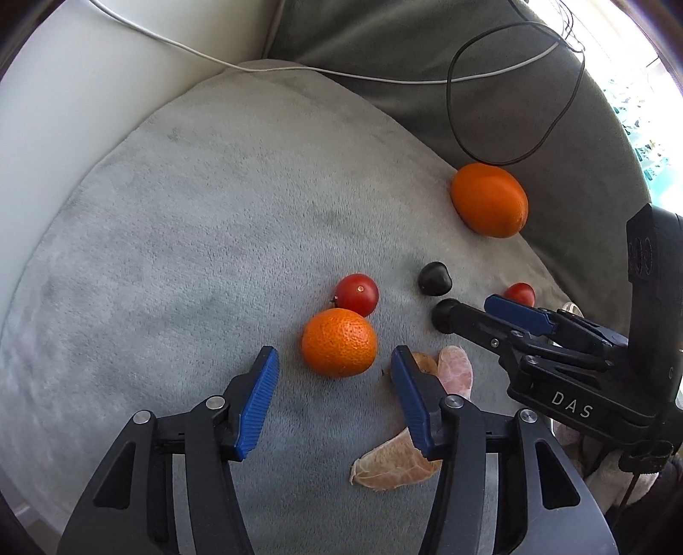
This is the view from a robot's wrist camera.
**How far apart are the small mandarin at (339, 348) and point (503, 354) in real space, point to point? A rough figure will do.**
Somewhere around 86 mm.

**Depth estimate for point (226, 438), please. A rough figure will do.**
It's roughly 60 mm from the lens.

